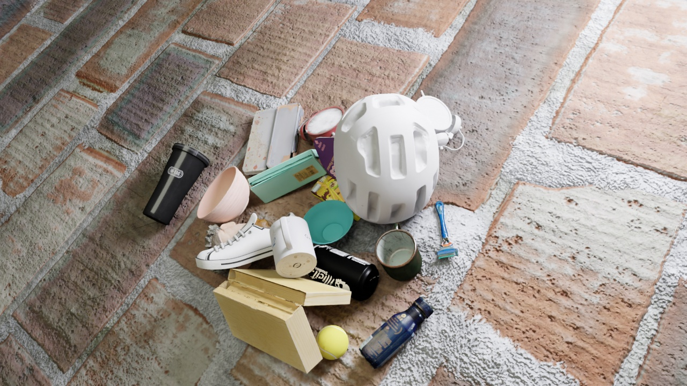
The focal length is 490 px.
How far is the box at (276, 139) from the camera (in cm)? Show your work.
Opposite edges: (299, 103), (244, 174)
Real size: about 24.2 cm
Size in the image = sqrt((299 - 244)^2 + (174 - 103)^2) = 90 px
Distance from the camera = focal length * real size / size in the image = 490 * 24.2 / 90 = 131.8 cm
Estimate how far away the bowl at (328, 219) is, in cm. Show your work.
Opposite edges: (303, 218), (353, 218)
Real size: about 11.4 cm
Size in the image = 353 - 303 = 50 px
Distance from the camera = focal length * real size / size in the image = 490 * 11.4 / 50 = 111.7 cm
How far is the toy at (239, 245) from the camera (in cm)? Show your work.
Opposite edges: (212, 270), (269, 228)
Real size: about 16.6 cm
Size in the image = sqrt((269 - 212)^2 + (270 - 228)^2) = 71 px
Distance from the camera = focal length * real size / size in the image = 490 * 16.6 / 71 = 114.6 cm
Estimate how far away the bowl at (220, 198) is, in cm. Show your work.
Opposite edges: (228, 167), (228, 221)
Real size: about 13.4 cm
Size in the image = 221 - 167 = 54 px
Distance from the camera = focal length * real size / size in the image = 490 * 13.4 / 54 = 121.6 cm
